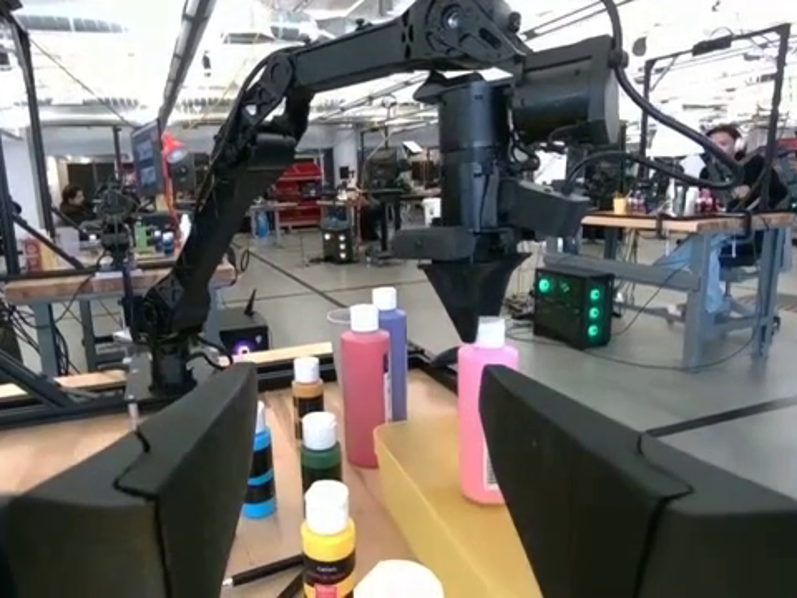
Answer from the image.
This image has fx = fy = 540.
Prompt: Judging by the camera image, is 'the gripper is not to the left of the small blue bottle at <258, 505>' false or true?
Response: true

Prompt: If you stood where the camera is, facing the same way, which way, right or left, would you turn your head to look straight at the small blue bottle at <258, 505>?
Response: left

